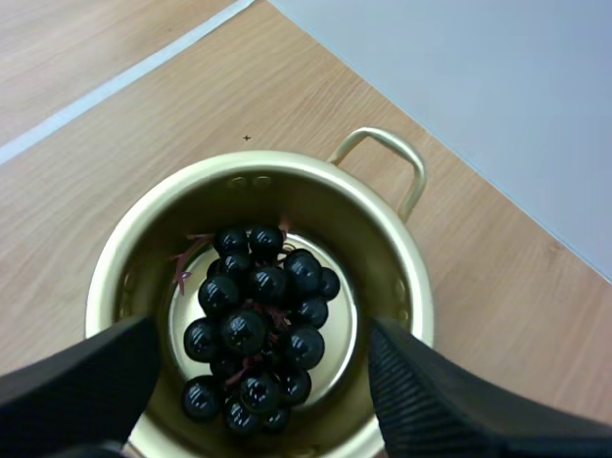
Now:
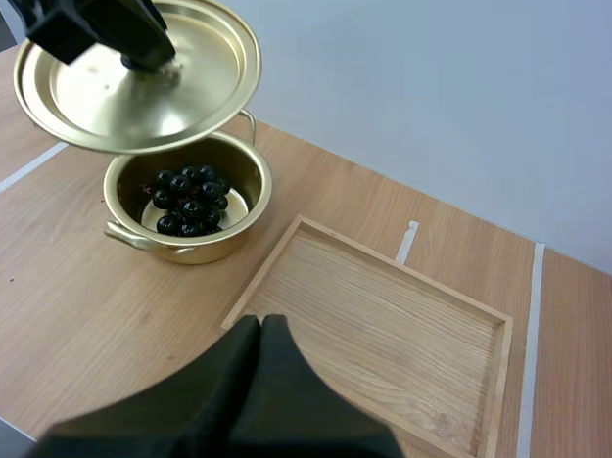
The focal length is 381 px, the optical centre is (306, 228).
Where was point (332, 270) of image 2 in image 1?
out of view
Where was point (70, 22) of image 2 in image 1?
moved
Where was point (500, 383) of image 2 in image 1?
out of view
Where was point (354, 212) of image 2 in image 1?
[545, 360]
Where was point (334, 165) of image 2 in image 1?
[525, 244]
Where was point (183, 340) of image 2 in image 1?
out of view
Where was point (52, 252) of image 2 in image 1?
[12, 340]
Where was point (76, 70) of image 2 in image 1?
out of view
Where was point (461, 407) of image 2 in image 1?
out of view
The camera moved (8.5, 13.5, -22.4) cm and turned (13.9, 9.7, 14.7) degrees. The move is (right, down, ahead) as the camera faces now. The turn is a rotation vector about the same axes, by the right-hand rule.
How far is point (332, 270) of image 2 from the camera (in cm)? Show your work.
Match in image 1: out of view, so can't triangulate
Depth ≈ 41.8 cm
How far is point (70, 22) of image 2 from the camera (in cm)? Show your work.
Match in image 1: it moved, so can't triangulate
Depth ≈ 15.6 cm
